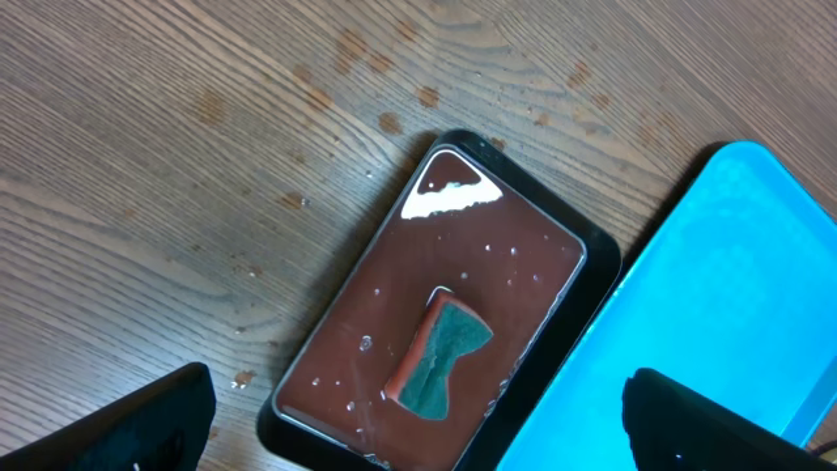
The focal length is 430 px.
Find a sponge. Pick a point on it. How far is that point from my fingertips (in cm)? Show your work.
Where the fingertips would meet: at (416, 386), depth ~ 9.5 cm
Sponge: at (451, 334), depth ~ 34.7 cm
Ahead = object depth - fingertip depth = 34.7 - 9.5 = 25.2 cm
Right of the fingertips ~ 2.6 cm
Down from the fingertips ~ 4.6 cm
Total distance = sqrt(ahead**2 + right**2 + down**2) = sqrt(25.2**2 + 2.6**2 + 4.6**2) = 25.7 cm
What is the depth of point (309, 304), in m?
0.33
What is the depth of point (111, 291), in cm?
29.8
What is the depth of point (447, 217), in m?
0.34
